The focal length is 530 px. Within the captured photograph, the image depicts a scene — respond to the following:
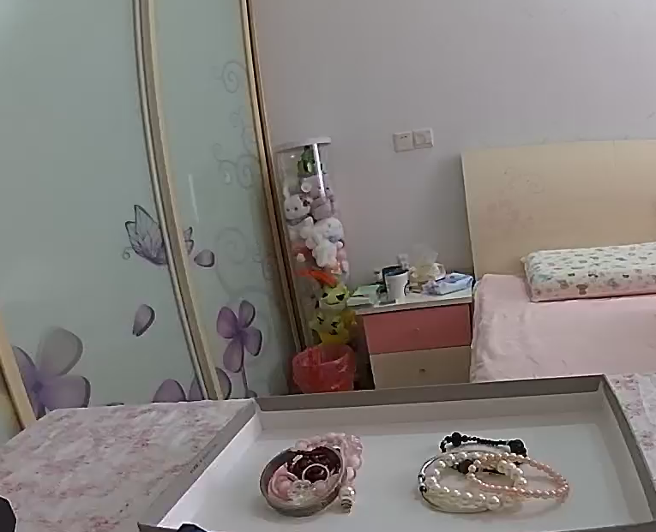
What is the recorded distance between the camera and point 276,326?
2414 millimetres

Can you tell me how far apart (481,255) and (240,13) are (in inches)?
64.41

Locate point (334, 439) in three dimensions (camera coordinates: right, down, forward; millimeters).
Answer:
(4, 142, 421)

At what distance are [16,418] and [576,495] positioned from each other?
3.652ft

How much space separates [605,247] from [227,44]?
185.9 cm

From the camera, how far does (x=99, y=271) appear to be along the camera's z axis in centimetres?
140.3

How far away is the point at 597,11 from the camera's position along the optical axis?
6.480 ft

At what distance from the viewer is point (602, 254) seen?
187.8 cm

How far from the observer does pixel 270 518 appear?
13.59 inches

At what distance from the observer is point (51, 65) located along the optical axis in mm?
1251

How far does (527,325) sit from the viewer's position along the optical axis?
155.3 centimetres

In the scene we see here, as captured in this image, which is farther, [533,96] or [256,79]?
[256,79]

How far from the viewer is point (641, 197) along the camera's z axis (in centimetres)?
198.0

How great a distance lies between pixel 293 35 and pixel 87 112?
1288 millimetres

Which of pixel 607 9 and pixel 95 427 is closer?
pixel 95 427

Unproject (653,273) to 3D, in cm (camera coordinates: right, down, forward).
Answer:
(113.3, -1.4, 161.8)

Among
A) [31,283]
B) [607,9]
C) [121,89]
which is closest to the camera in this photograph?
[31,283]

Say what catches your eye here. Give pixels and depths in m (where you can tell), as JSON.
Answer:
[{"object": "black bead strand", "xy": [462, 439]}, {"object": "pink bead bracelet", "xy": [344, 448]}, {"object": "small round dish", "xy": [305, 480], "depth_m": 0.377}]
